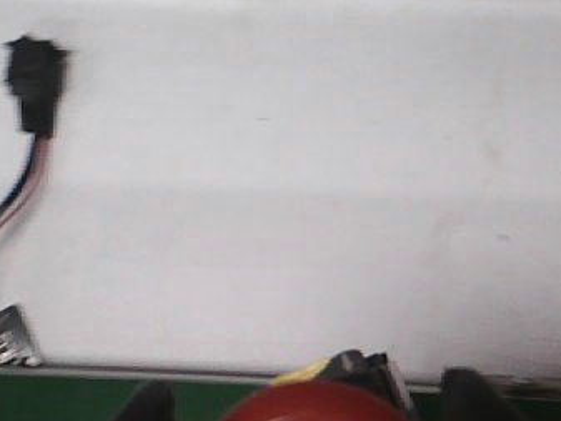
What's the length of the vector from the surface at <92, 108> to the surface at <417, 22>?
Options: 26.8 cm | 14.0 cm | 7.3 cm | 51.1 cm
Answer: 14.0 cm
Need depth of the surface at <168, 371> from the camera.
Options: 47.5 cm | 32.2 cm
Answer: 32.2 cm
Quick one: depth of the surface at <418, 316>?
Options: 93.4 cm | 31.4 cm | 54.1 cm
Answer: 31.4 cm
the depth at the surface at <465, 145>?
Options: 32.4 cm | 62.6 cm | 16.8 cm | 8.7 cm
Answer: 32.4 cm
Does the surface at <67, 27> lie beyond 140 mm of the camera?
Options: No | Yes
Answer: Yes
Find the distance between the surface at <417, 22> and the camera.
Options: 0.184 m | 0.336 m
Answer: 0.336 m
